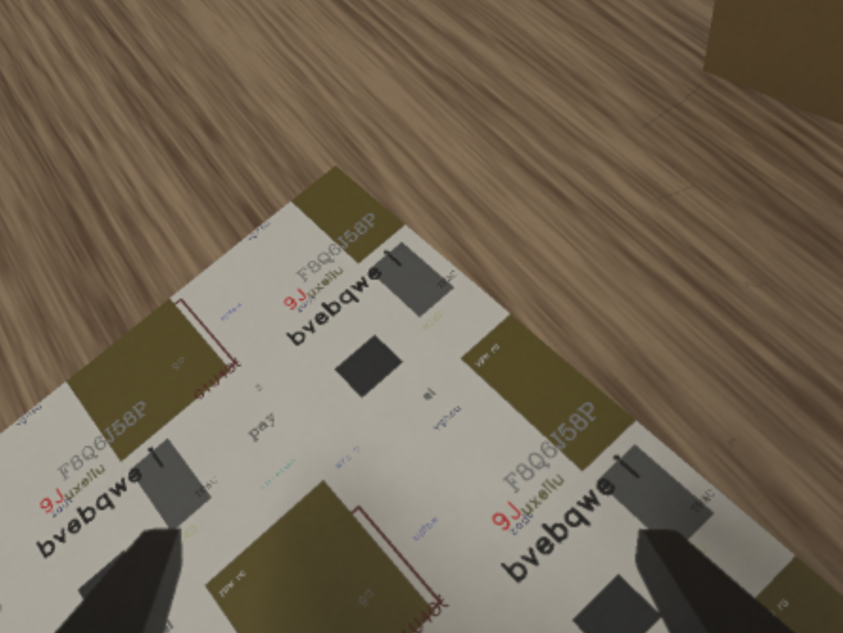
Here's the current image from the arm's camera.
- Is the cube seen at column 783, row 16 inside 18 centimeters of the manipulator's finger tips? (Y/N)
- Y
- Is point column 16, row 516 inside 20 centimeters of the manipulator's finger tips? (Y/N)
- Y
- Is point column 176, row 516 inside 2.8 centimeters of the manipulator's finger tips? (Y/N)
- N
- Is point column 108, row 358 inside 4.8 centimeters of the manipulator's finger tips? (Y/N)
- N
